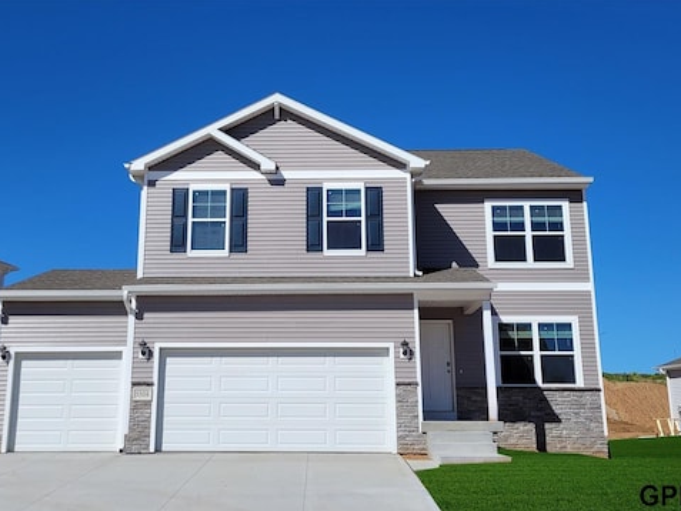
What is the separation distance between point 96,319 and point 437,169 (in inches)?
342

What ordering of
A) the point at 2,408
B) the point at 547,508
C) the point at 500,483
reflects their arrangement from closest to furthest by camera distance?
the point at 547,508
the point at 500,483
the point at 2,408

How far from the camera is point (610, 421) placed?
36490 mm

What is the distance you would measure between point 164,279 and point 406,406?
5.50 m

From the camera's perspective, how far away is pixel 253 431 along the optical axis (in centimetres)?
1276

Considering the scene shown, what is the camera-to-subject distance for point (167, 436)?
12.8 metres

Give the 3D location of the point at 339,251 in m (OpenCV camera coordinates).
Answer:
(-0.03, -0.08, 14.07)

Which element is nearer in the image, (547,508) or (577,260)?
(547,508)

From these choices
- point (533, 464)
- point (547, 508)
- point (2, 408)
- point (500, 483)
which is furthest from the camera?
point (2, 408)

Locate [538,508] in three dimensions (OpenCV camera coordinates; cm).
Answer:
(221, 283, 760)

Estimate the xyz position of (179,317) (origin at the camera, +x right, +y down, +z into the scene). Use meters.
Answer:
(-3.21, 1.23, 13.18)

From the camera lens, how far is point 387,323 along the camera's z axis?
13125 mm

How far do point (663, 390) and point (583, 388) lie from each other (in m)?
34.4

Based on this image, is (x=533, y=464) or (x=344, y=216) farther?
(x=344, y=216)

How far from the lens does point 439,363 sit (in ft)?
49.6

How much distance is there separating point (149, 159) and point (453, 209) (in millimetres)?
7026

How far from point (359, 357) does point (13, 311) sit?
7.40 m

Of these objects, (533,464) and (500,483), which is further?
(533,464)

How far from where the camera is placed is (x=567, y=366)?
1502cm

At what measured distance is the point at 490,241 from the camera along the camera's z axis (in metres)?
15.6

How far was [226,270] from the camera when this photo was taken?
1394 centimetres

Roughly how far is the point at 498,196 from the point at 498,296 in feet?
7.79

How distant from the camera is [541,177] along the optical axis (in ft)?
51.2
